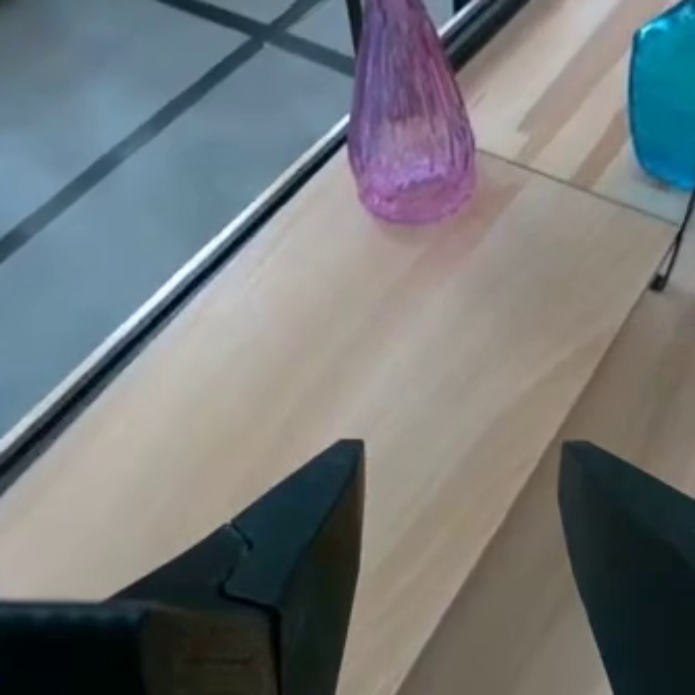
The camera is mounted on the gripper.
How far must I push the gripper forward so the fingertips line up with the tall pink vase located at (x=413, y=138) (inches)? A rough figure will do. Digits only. 10
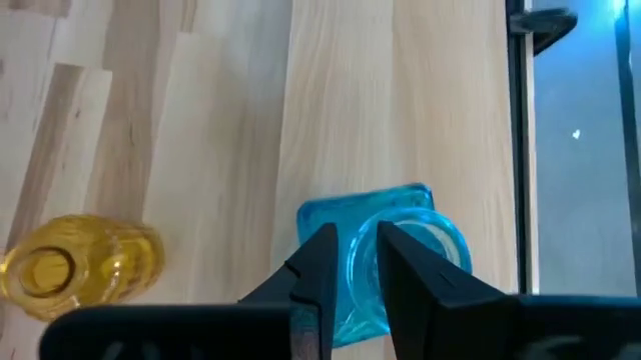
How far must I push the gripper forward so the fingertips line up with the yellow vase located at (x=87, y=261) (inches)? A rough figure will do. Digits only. 2
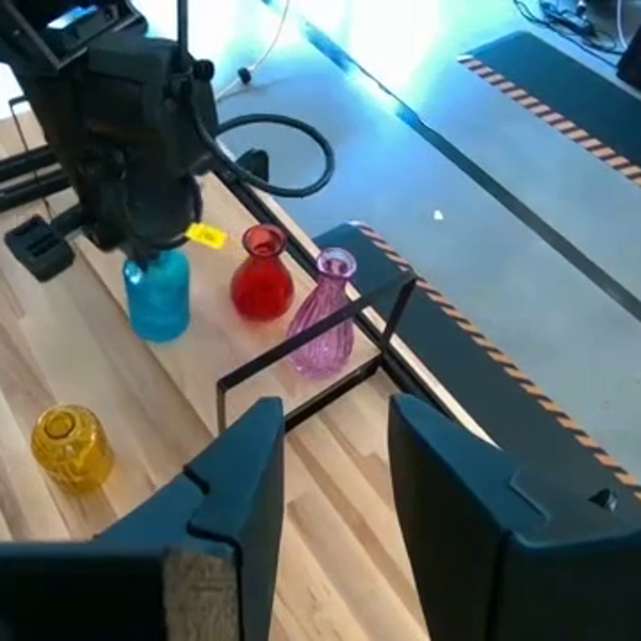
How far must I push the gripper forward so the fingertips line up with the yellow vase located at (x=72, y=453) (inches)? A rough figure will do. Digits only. 13
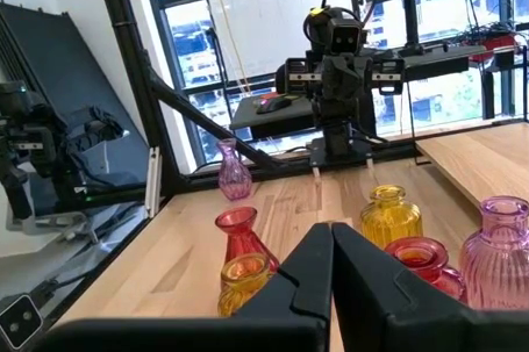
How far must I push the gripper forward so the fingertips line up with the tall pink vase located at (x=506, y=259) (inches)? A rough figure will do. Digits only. 4
